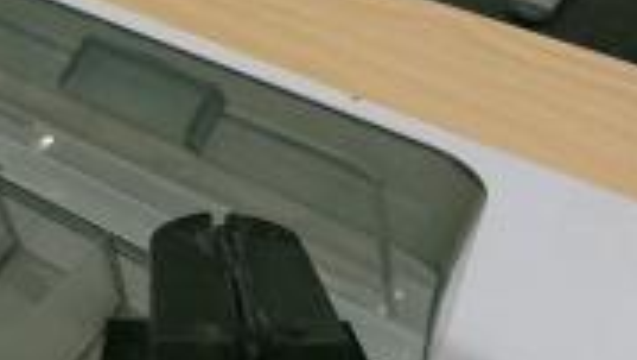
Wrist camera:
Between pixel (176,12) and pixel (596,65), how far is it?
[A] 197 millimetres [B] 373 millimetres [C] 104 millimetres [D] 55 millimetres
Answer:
[A]
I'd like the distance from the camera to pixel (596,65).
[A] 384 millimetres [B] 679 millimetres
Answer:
[A]
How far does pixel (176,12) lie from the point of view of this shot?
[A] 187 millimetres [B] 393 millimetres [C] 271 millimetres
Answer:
[B]
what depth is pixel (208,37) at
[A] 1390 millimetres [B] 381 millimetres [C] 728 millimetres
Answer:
[B]
